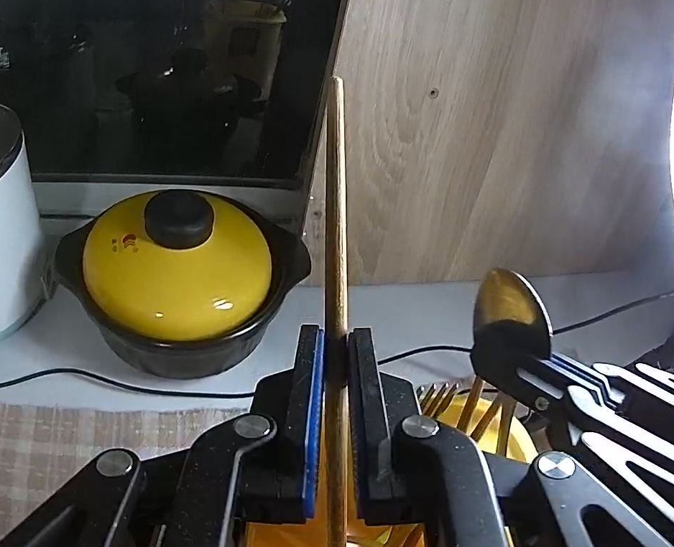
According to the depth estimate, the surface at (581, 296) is 528mm from the camera.
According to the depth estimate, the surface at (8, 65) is 306mm from the camera.
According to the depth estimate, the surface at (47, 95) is 343mm from the camera.
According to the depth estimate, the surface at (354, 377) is 100mm from the camera.
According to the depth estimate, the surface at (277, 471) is 76mm from the camera.
